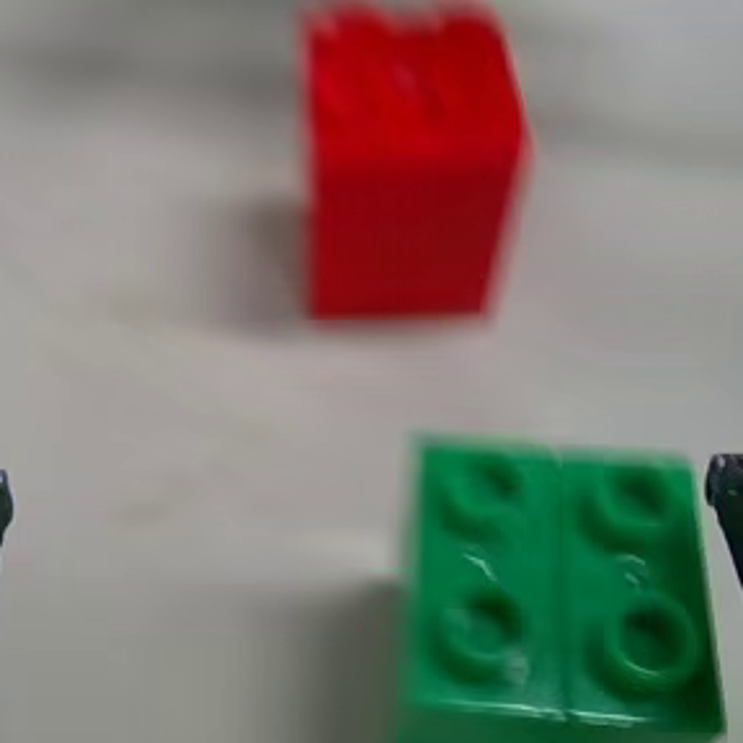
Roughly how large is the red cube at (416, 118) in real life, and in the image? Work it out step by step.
Physical size ≈ 4.6 cm
Opposite edges: (415, 14), (419, 313)
Size in the image = sqrt((419 - 415)^2 + (313 - 14)^2) = 299 px
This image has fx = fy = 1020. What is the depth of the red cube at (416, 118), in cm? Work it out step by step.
Distance = focal length * physical size / size in the image = 1020 * 4.6 / 299 = 15.7 cm
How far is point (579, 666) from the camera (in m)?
0.103
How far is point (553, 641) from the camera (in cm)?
10.5
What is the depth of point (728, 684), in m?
0.132
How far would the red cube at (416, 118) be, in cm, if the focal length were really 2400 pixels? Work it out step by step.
Distance = focal length * physical size / size in the image = 2400 * 4.6 / 299 = 36.9 cm
